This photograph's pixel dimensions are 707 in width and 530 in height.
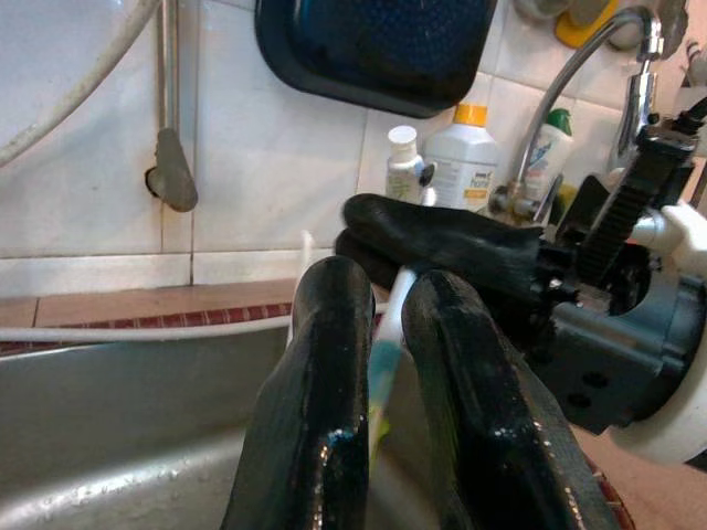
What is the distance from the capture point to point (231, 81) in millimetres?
423

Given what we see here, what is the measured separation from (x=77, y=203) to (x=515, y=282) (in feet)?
1.281

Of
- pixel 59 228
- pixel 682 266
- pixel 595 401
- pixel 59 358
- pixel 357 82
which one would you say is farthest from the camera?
pixel 357 82

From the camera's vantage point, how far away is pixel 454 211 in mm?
152

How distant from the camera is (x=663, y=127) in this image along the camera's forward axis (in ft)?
0.479

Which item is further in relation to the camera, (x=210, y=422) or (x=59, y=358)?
(x=210, y=422)

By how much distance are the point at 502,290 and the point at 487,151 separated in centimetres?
42.9

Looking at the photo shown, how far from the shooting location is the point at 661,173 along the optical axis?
12.8 cm

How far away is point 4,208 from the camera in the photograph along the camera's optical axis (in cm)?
36.0

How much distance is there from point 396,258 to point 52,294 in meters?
0.380

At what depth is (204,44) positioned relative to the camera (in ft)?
1.314

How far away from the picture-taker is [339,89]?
46.1 centimetres

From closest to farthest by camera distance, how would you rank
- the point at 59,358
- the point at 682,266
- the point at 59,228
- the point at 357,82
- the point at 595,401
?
the point at 595,401 < the point at 682,266 < the point at 59,358 < the point at 59,228 < the point at 357,82

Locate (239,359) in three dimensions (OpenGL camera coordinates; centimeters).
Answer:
(-11.1, -9.1, -42.1)

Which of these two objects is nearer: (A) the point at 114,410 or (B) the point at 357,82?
(A) the point at 114,410

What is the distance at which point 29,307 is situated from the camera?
372mm

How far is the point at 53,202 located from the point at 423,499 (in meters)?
0.415

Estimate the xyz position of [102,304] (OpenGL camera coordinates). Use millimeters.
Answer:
(-228, -37, -397)

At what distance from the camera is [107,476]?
38.4 centimetres

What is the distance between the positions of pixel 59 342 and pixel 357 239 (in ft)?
0.995

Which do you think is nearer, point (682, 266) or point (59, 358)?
point (682, 266)

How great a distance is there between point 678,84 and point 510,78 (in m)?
0.361

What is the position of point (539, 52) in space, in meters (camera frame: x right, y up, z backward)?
(0.257, 0.295, -0.618)
